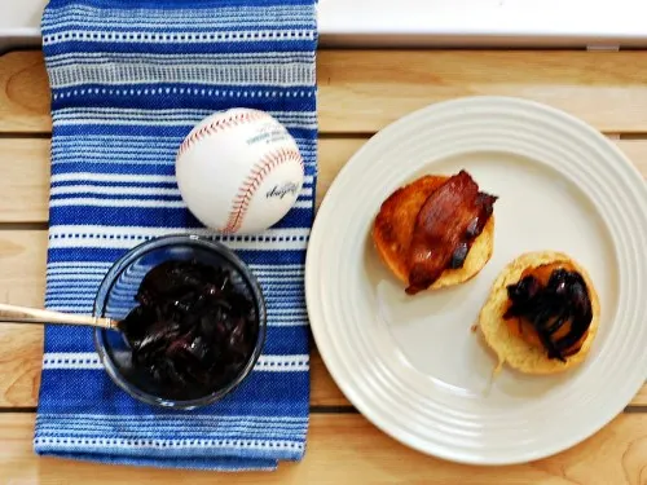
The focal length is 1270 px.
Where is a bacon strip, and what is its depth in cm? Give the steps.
Location: (447, 229)
Edges: (409, 294), (474, 181)
Apparent span = sqrt((474 - 409)**2 + (294 - 181)**2) = 130 px
Actual span ~ 7.8 cm
Depth = focal length * actual span / apparent span = 1270 * 7.8 / 130 = 76.2 cm
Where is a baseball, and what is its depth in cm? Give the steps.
Location: (240, 171)
Edges: (176, 167), (303, 175)
Apparent span = sqrt((303 - 176)**2 + (175 - 167)**2) = 127 px
Actual span ~ 7.4 cm
Depth = focal length * actual span / apparent span = 1270 * 7.4 / 127 = 74.0 cm
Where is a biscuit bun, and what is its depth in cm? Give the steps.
Location: (513, 338)
Edges: (522, 371), (544, 251)
Apparent span = sqrt((544 - 522)**2 + (371 - 251)**2) = 122 px
Actual span ~ 7.5 cm
Depth = focal length * actual span / apparent span = 1270 * 7.5 / 122 = 78.1 cm
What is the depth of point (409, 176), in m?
0.792
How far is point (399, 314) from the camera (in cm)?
79.4
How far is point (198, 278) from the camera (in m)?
0.758
